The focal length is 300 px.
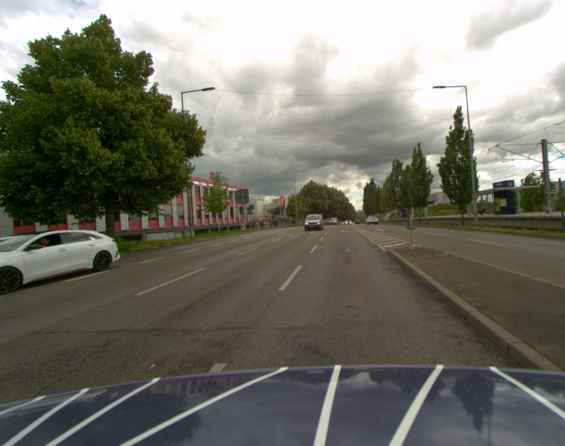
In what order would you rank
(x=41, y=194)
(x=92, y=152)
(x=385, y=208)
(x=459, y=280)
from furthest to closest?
1. (x=385, y=208)
2. (x=41, y=194)
3. (x=92, y=152)
4. (x=459, y=280)

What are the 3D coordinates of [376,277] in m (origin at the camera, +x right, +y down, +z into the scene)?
(2.46, 1.40, 7.42)

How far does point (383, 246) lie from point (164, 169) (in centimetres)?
1177

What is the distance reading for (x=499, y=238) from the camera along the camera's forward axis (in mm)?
14297

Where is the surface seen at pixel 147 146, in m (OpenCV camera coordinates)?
(-6.23, -3.72, 16.05)

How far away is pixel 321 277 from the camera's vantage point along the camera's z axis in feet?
26.2

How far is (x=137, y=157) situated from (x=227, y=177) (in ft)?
138

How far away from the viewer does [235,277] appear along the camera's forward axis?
29.0ft

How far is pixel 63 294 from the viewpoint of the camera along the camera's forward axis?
8354mm

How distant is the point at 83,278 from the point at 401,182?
37178 mm

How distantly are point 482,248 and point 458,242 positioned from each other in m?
2.82

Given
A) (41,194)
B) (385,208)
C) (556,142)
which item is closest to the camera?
(41,194)

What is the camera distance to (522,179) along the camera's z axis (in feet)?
132

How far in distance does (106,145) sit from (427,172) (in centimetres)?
3136

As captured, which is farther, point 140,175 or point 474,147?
point 474,147

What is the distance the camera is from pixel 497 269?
288 inches

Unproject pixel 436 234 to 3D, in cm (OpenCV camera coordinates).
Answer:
(1041, 79, 1869)

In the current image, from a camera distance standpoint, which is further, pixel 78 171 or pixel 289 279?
pixel 78 171

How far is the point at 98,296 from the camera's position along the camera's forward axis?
776 centimetres

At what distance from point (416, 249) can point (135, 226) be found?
109 ft

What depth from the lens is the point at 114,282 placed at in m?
9.26

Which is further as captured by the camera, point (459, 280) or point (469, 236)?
point (469, 236)

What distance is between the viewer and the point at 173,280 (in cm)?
921
